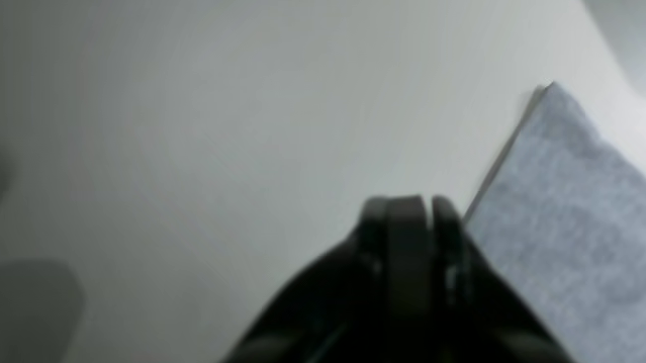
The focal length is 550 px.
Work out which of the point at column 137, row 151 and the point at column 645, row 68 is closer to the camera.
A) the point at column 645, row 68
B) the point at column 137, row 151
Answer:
B) the point at column 137, row 151
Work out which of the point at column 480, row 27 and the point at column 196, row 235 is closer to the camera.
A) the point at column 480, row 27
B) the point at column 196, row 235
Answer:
B) the point at column 196, row 235
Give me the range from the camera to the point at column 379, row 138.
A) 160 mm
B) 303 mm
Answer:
B) 303 mm
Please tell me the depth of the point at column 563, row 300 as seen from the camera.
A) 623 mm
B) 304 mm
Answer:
B) 304 mm
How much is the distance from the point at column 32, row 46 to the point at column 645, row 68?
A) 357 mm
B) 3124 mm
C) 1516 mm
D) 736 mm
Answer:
A) 357 mm
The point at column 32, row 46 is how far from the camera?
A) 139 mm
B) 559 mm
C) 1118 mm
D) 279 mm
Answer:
D) 279 mm
